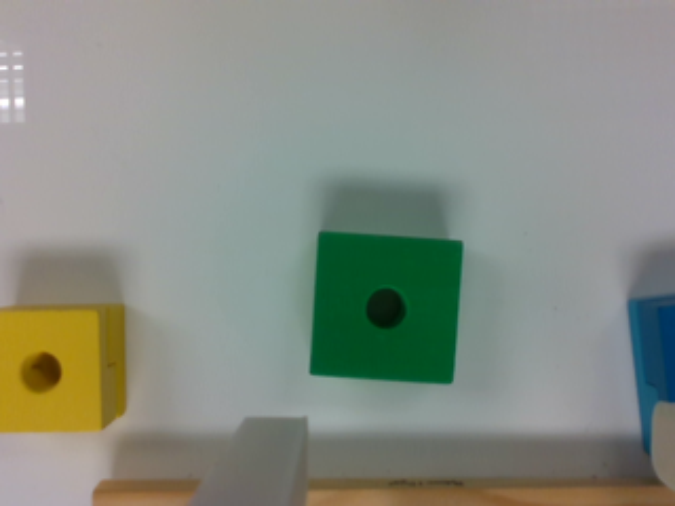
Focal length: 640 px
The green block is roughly 59 millimetres across.
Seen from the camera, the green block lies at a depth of 278 millimetres.
